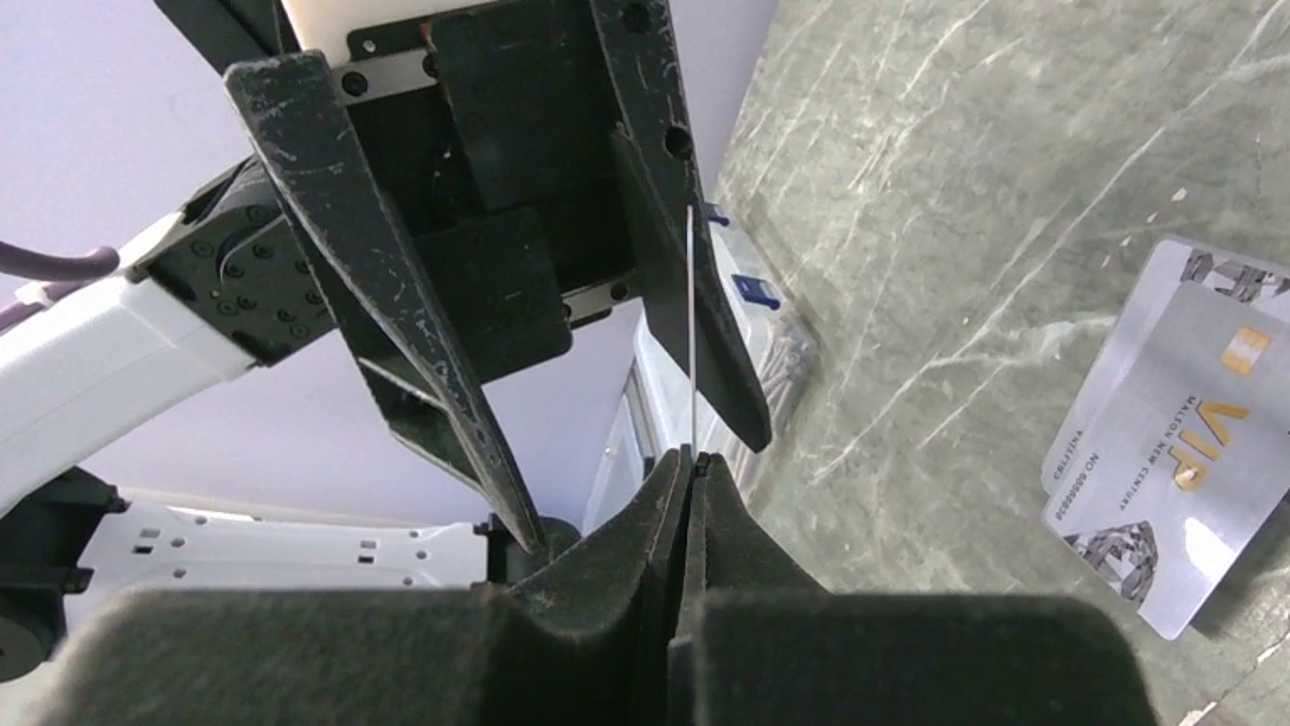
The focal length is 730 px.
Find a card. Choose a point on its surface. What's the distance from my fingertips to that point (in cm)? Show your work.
Where the fingertips would meet: at (695, 465), depth ≈ 14.9 cm
Card: at (1228, 403), depth ≈ 18.9 cm
Ahead = object depth - fingertip depth = 18.9 - 14.9 = 4.0 cm
Right of the fingertips ≈ 13.7 cm
Down from the fingertips ≈ -1.1 cm
Straight-line distance = sqrt(ahead^2 + right^2 + down^2) = sqrt(4.0^2 + 13.7^2 + (-1.1)^2) = 14.3 cm
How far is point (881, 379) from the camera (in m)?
0.350
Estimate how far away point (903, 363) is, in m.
0.337
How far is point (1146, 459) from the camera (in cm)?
20.8
